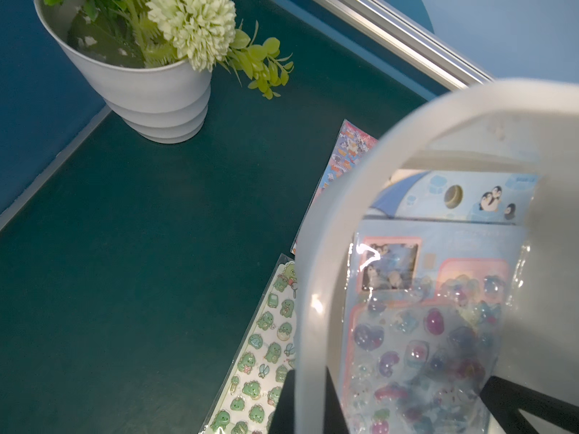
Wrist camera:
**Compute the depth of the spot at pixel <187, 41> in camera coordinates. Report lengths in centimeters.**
19.1 cm

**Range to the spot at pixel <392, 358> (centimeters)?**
11.7 cm

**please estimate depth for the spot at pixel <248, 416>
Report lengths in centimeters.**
23.8 cm

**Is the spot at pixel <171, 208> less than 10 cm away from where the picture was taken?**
no

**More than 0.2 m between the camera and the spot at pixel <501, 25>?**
yes

